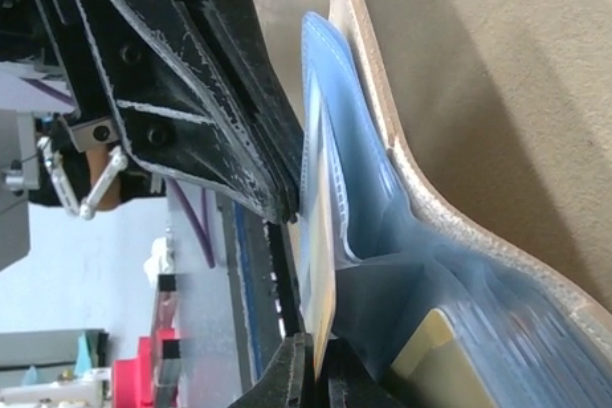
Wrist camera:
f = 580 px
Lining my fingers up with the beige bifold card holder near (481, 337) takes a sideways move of 36 mm right.
